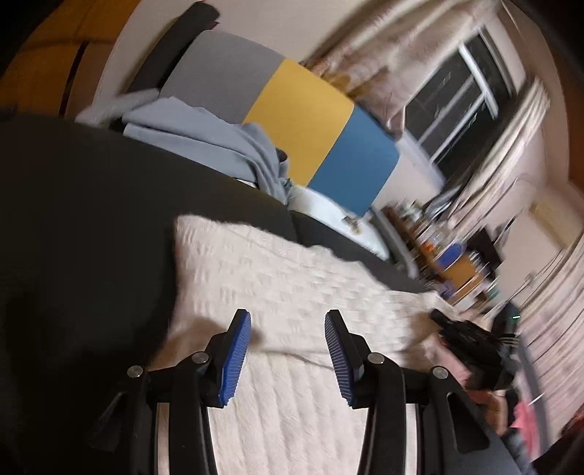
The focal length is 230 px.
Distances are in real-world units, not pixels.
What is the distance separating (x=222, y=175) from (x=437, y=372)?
0.421 metres

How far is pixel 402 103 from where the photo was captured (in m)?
0.773

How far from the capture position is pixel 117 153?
0.256 m

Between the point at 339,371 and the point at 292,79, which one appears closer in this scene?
the point at 339,371

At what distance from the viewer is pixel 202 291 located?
0.554ft

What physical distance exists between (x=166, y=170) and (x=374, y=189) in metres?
1.006

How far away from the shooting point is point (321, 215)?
2.589 ft

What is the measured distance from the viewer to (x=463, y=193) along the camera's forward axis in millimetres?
1277

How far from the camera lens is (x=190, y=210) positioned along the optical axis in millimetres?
276

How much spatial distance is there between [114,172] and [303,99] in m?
0.788

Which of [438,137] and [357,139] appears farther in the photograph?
[438,137]

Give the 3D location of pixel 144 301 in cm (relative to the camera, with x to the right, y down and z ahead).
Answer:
(-12.2, 4.1, 16.2)

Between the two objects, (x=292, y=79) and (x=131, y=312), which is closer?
(x=131, y=312)

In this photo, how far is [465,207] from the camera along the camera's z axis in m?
1.301

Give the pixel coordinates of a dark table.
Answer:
[91,227]

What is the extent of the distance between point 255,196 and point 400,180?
1.319 meters

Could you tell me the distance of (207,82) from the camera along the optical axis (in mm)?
638

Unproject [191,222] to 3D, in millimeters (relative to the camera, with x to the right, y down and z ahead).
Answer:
(-98, -32, 215)

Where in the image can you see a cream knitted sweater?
(292,278)

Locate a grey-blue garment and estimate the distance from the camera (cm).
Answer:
(204, 146), 54.6 cm
